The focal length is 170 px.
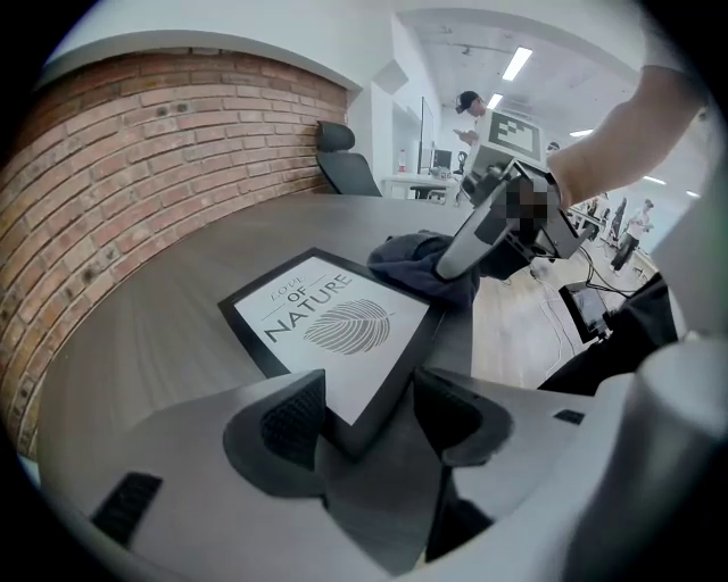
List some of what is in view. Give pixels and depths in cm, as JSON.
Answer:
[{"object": "cloth", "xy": [421, 263], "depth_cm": 15.8}]

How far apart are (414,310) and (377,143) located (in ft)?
4.579

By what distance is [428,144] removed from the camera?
1.923 m

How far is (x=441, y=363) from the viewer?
0.126m

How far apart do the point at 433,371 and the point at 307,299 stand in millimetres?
140

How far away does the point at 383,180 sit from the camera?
126.3cm

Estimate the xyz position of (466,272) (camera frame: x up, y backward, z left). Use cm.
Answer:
(1.4, -14.5, -9.2)

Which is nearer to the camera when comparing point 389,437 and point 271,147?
point 389,437

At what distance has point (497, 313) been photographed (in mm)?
1102

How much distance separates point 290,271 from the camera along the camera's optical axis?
0.712 ft

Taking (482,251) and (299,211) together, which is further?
(299,211)

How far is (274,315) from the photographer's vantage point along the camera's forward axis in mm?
158

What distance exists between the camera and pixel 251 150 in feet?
1.700

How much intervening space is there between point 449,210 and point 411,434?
56.1 centimetres

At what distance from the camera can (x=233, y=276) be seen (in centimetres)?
22.2

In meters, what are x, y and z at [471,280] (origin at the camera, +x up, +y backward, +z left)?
(0.007, -0.152, -0.101)

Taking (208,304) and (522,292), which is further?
(522,292)

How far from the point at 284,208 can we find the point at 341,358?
0.577 m
